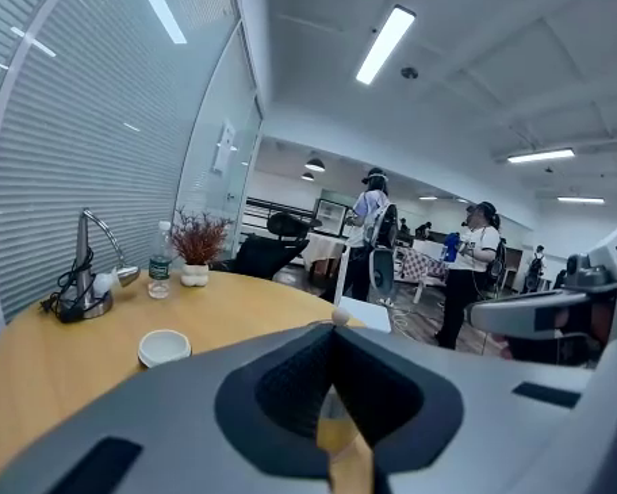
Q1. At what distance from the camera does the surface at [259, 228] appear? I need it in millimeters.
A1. approx. 3753 millimeters

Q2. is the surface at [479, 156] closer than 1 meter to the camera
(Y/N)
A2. N

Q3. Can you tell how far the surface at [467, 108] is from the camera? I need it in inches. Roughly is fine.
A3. approx. 101 inches

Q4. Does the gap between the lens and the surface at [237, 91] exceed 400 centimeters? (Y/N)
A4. N

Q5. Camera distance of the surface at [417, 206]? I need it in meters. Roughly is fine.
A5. approx. 4.55 meters

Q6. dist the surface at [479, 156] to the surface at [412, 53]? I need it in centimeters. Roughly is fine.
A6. approx. 290 centimeters

